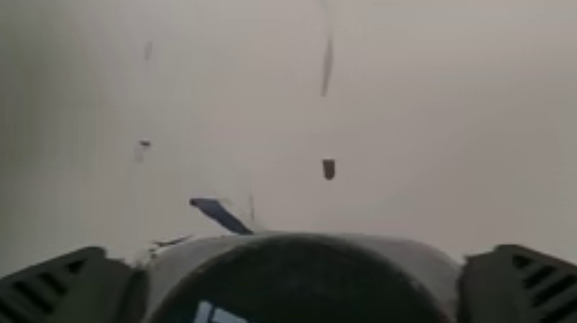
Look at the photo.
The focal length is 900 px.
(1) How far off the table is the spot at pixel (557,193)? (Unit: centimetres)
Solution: Its height is 0.0 cm.
